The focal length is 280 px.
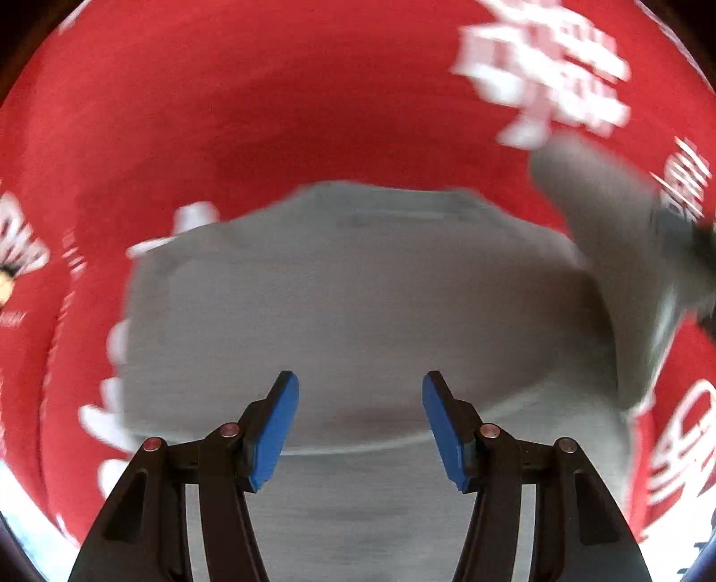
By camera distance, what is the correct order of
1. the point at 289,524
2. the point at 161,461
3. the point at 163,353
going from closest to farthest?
the point at 161,461 → the point at 289,524 → the point at 163,353

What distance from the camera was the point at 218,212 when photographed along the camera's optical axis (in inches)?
9.24

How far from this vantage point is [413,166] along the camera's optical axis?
213 mm

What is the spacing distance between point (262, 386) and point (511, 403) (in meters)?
0.165

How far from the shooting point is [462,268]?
0.203 m

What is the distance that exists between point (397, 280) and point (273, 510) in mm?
179

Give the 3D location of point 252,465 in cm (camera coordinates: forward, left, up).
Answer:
(6.4, 3.0, -4.6)

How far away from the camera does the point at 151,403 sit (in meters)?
0.151

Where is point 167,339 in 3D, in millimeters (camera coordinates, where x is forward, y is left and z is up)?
(176, 148, -28)

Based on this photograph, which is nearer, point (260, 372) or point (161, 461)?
point (161, 461)

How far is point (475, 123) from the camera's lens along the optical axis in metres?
0.186

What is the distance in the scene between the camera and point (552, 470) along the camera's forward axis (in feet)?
0.181

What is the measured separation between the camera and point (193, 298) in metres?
0.191

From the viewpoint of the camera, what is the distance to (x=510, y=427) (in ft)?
0.482

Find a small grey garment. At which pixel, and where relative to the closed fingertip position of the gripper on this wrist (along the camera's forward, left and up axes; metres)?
(358, 291), offset (0.064, -0.001, 0.043)

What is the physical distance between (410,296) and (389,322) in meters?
0.025

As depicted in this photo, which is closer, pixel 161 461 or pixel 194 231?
pixel 161 461

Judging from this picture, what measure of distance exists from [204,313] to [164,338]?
1.66 inches
